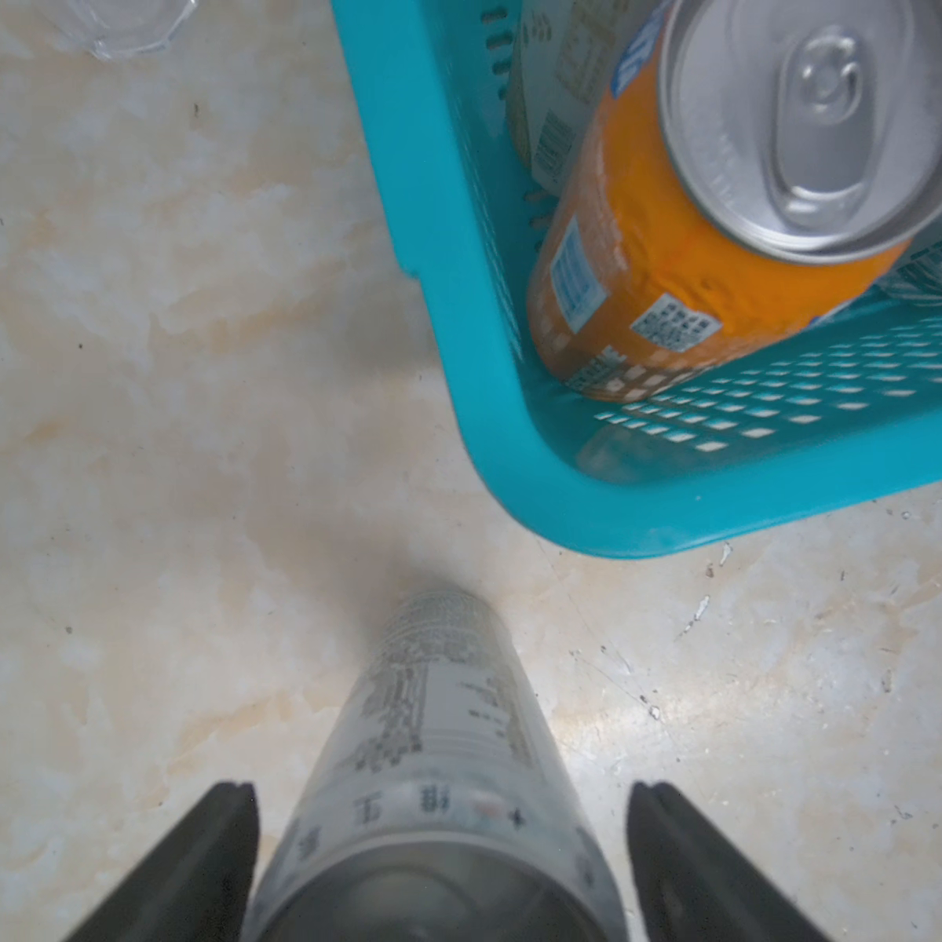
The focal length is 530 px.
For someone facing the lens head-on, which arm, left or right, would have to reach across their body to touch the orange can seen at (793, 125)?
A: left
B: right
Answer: B
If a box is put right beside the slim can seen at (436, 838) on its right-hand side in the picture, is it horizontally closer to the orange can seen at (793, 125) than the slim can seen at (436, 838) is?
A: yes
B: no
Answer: A
